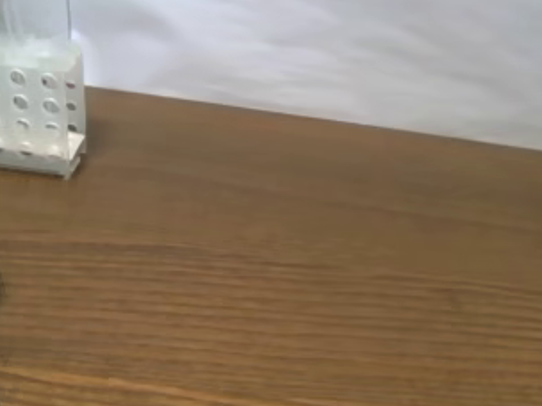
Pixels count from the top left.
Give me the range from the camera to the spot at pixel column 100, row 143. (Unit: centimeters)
approx. 52.0 cm
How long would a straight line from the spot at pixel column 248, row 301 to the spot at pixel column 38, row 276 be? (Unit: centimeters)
approx. 13.1 cm
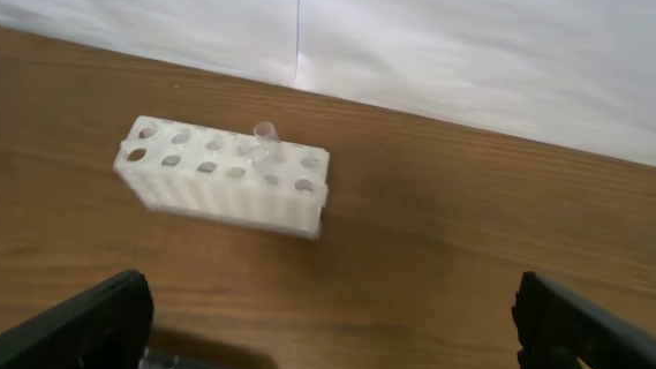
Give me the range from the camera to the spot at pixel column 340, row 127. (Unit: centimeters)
approx. 46.7 cm
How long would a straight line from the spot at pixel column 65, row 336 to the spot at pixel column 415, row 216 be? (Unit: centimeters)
approx. 37.9 cm
